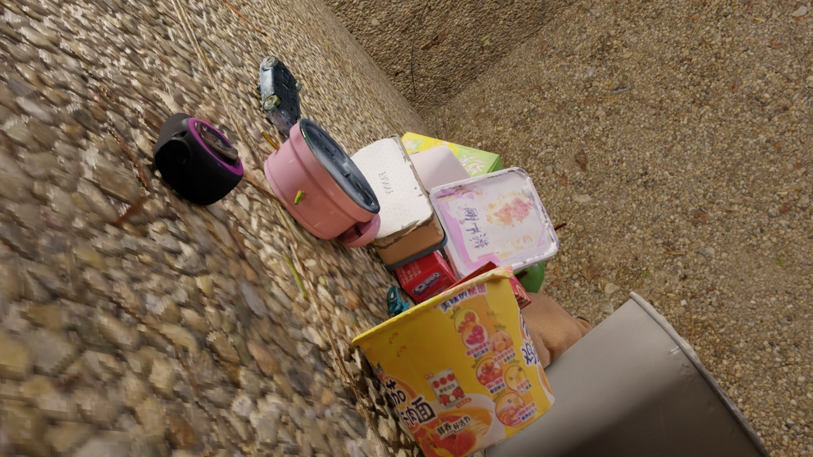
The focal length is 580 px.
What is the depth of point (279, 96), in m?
0.685
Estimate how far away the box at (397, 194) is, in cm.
71.3
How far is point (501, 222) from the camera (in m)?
0.760
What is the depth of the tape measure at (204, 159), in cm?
39.3
